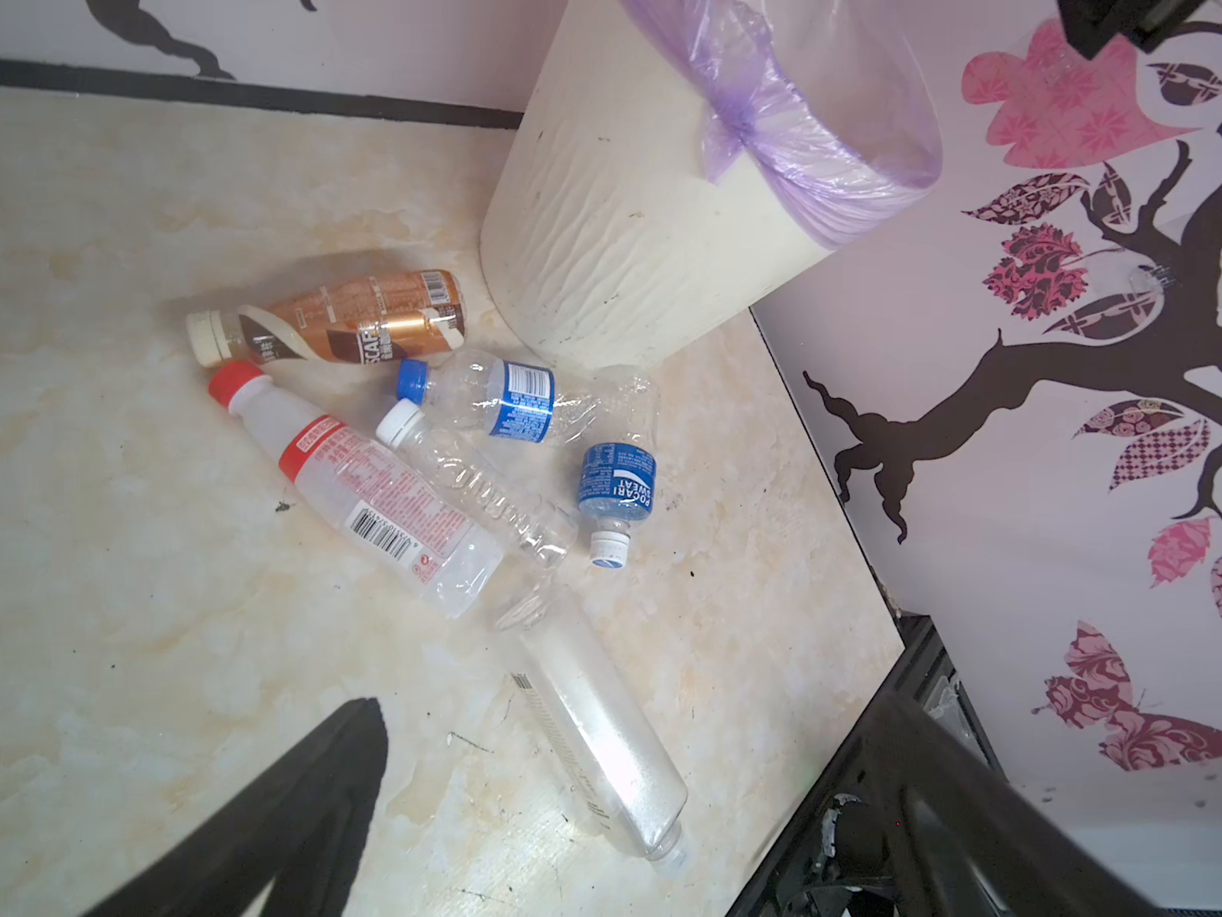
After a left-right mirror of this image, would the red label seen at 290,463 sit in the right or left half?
Right.
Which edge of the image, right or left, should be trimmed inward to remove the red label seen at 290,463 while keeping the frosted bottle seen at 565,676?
Left.
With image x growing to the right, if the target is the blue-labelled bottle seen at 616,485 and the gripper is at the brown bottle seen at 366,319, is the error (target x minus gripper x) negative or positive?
Positive.
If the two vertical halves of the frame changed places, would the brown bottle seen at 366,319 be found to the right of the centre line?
Yes.
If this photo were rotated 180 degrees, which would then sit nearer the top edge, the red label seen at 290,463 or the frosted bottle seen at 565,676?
The frosted bottle.
